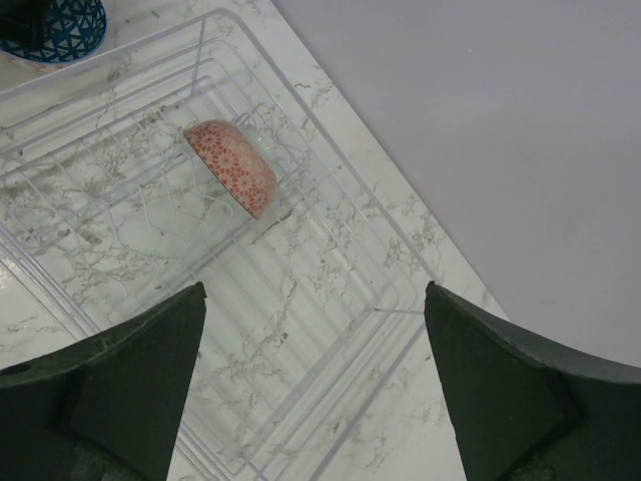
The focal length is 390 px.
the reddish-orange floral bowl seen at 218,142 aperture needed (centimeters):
5
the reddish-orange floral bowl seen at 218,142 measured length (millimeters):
99
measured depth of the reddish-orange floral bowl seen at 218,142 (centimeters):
36
